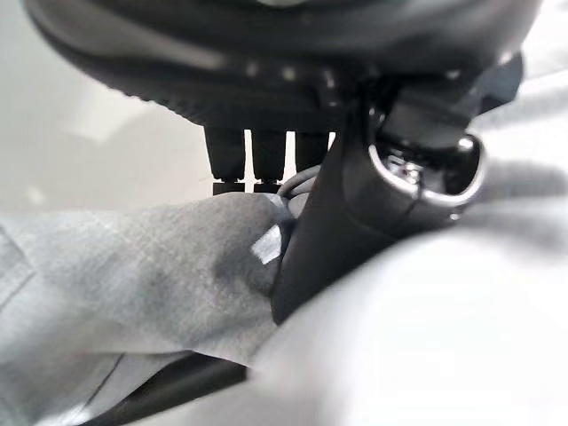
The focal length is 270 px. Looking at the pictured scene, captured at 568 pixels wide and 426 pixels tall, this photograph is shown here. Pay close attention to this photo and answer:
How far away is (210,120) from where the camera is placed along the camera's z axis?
72 mm

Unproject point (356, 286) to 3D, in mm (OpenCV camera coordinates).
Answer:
(15, 16, 67)

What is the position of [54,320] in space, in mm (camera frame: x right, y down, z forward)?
(-84, 34, 93)

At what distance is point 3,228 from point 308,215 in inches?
4.30

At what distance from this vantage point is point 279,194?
0.370ft

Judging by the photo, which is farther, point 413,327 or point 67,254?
point 67,254

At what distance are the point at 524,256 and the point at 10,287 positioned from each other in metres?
0.15

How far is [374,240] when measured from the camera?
0.06 meters

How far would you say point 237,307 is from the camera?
92 mm

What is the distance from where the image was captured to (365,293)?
0.07 metres

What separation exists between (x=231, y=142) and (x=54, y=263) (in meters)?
0.07

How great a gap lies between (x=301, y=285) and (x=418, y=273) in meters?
0.03

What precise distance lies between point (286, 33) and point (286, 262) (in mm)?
58

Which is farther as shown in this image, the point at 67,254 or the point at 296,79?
the point at 67,254

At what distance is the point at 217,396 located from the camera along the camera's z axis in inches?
4.46

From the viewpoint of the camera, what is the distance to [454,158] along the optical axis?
0.188ft

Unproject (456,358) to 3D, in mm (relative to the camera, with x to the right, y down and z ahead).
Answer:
(34, 29, 58)

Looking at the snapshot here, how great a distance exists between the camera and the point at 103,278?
9.3 centimetres

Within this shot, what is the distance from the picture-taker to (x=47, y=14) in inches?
1.70

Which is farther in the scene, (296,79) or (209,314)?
(209,314)

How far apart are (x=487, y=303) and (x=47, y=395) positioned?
14.8 centimetres
